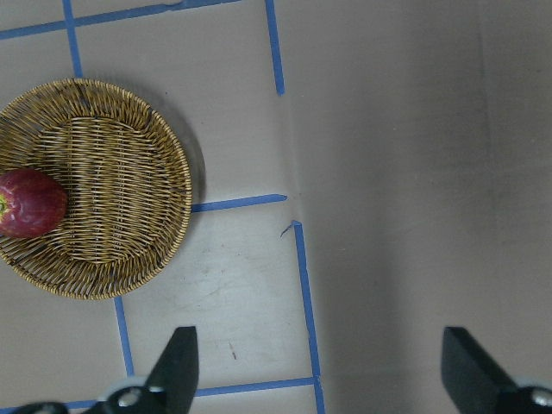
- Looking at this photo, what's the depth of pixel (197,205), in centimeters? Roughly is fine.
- It's roughly 49 centimeters from the lens.
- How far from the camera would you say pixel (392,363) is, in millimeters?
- Its depth is about 497 millimeters.
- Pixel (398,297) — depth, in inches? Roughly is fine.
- Pixel (398,297) sits about 19 inches away.
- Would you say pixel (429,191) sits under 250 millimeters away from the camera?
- No.
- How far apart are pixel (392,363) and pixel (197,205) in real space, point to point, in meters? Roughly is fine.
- Around 0.31 meters, point to point.
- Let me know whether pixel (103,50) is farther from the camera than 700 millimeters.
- No.
